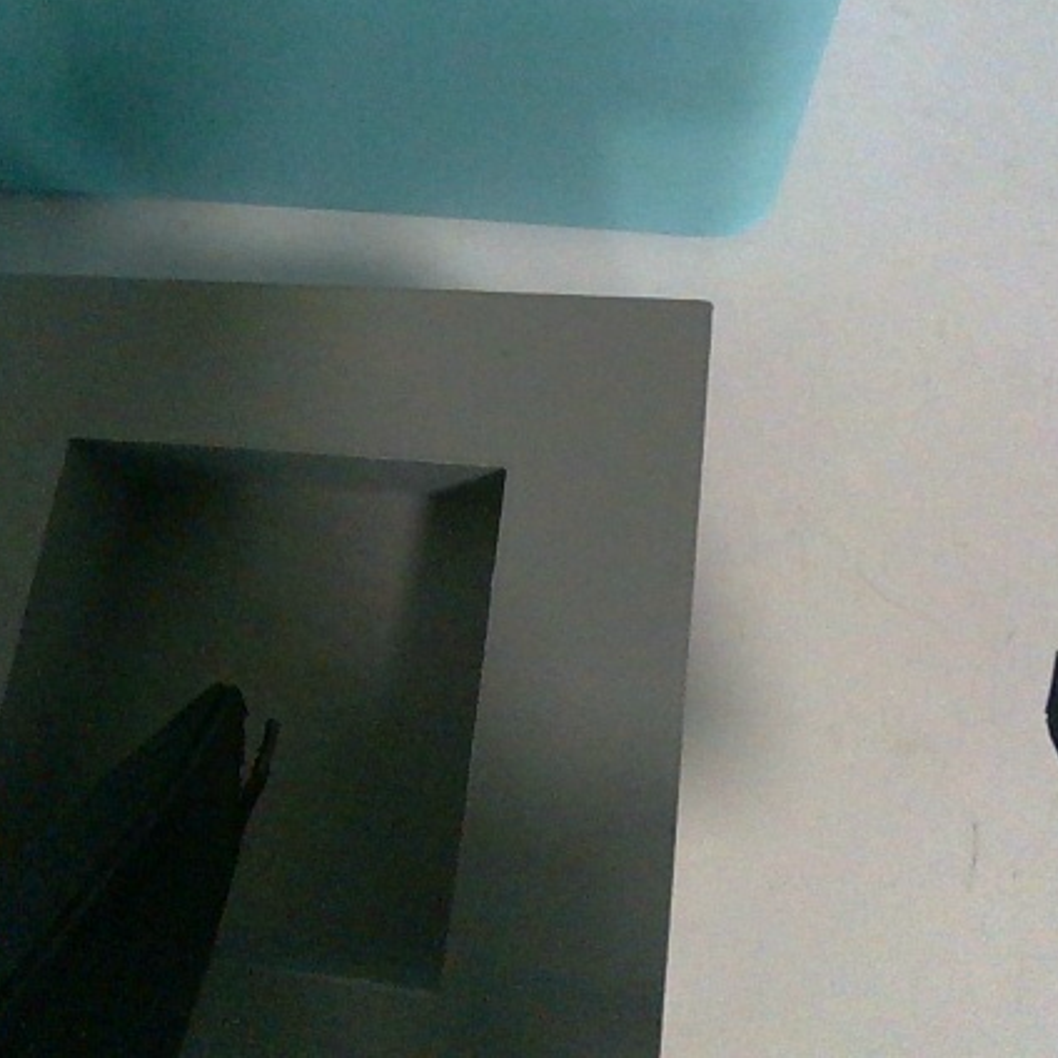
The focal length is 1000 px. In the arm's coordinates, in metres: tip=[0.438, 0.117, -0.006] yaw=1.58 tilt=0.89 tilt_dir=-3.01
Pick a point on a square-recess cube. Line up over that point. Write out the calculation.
Square-recess cube: pixel (590, 612)
Spot straight below the gripper: (605, 693)
Offset right in the image ≈ -0.001 m
Offset up in the image ≈ 0.008 m
Image right, in the arm's axes = (cos(yaw), sin(yaw)) = (cos(1.58), sin(1.58)) = (-0.009, 1.000)
Image up, in the arm's axes = (-sin(yaw), cos(yaw)) = (-1.000, -0.009)
Move = offset right × image right + offset up × image up = -0.001 × (-0.009, 1.000) + 0.008 × (-1.000, -0.009) = (-0.008, -0.001) m
Target = tip + move = (0.438, 0.117) + (-0.008, -0.001) = (0.430, 0.116) m
Length of the move = √((-0.008)² + (-0.001)²) = 0.008 m
Lined up before moving (within 0.02 m)? 0.008 < 0.02, so yes
